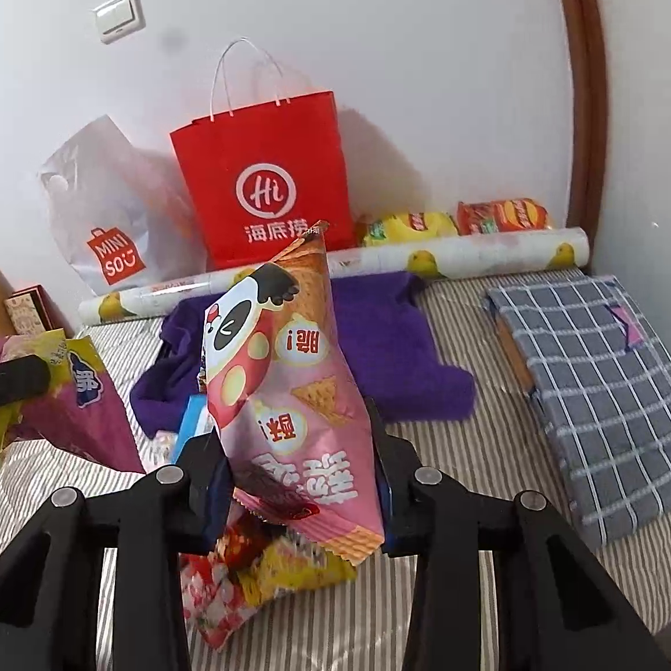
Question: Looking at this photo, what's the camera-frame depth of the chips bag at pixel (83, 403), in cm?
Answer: 15.1 cm

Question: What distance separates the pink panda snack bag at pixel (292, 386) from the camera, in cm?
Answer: 9.0 cm

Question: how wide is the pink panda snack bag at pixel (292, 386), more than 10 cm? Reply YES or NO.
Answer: NO

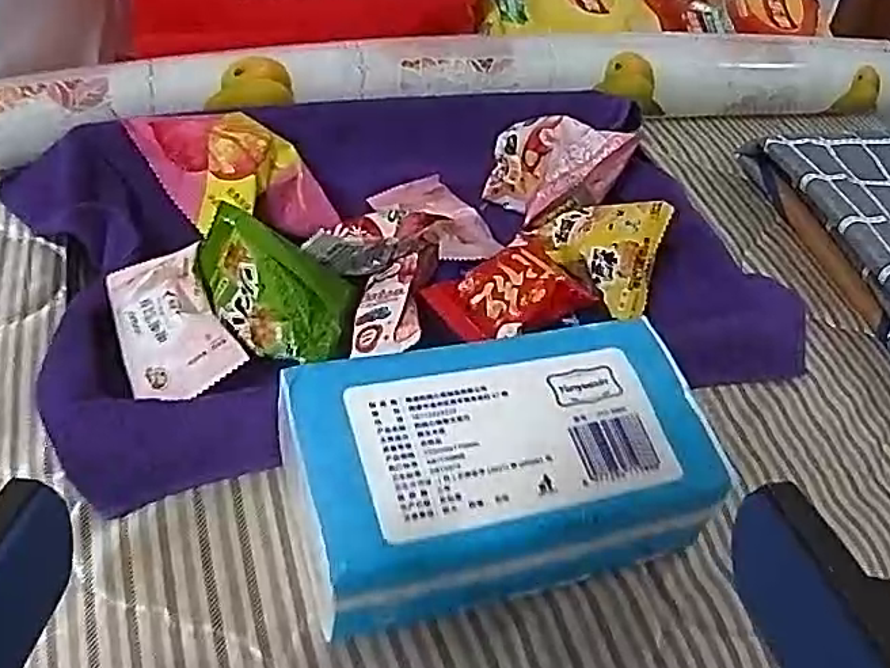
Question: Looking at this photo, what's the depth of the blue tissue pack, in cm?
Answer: 27.9 cm

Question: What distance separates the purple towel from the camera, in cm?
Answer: 30.9 cm

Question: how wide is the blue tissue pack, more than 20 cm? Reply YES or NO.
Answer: NO

